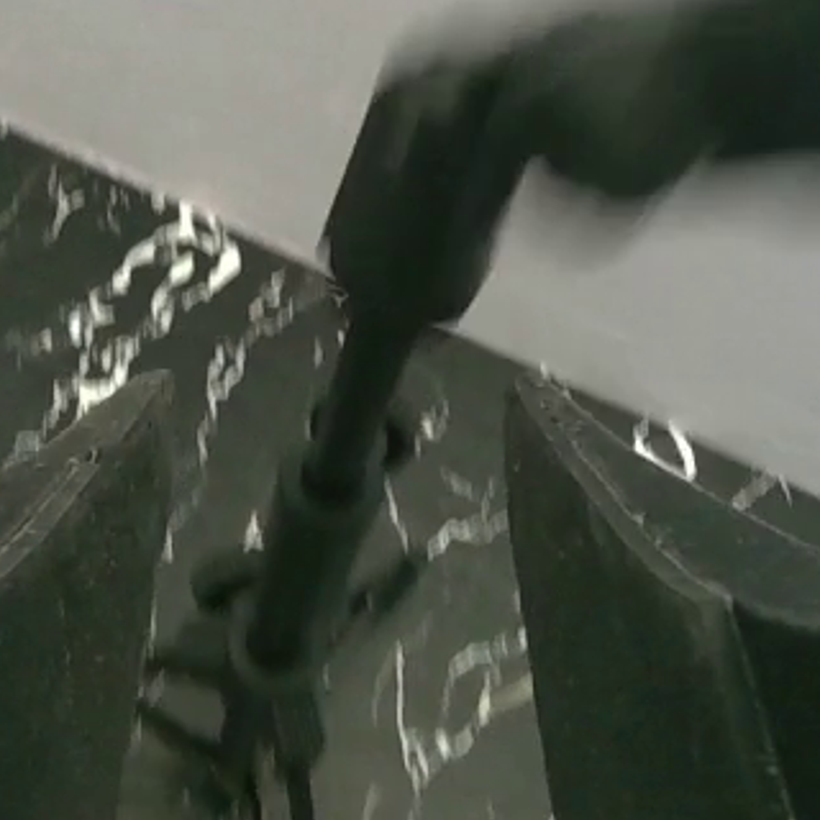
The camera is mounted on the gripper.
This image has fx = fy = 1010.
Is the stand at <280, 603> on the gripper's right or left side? Left.
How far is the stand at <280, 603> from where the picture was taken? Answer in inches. Approx. 8.0 in.
